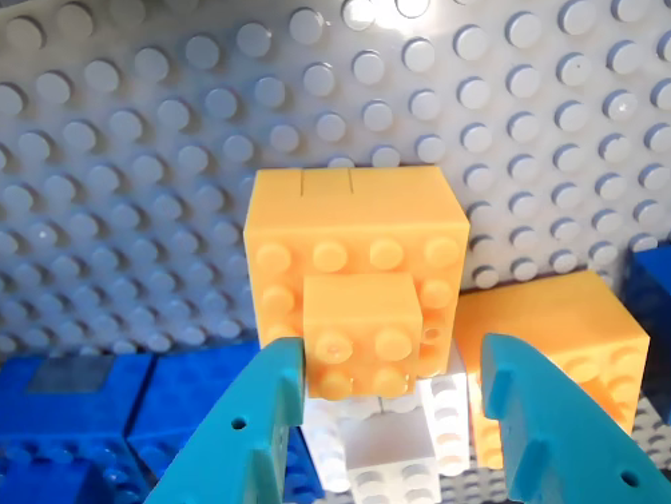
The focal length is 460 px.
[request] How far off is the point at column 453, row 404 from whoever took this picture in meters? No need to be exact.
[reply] It's about 0.09 metres away.
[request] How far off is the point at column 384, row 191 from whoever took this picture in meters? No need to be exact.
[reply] It's about 0.07 metres away.
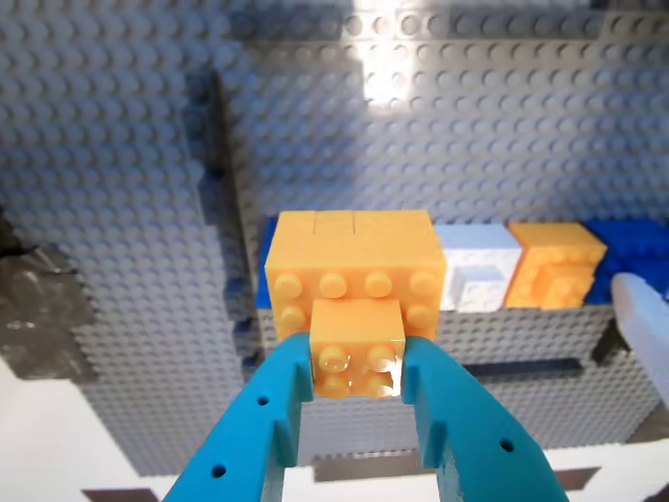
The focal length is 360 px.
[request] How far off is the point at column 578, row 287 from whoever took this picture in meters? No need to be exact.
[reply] It's about 0.14 metres away.
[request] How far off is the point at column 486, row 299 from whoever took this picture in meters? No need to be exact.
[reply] It's about 0.14 metres away.
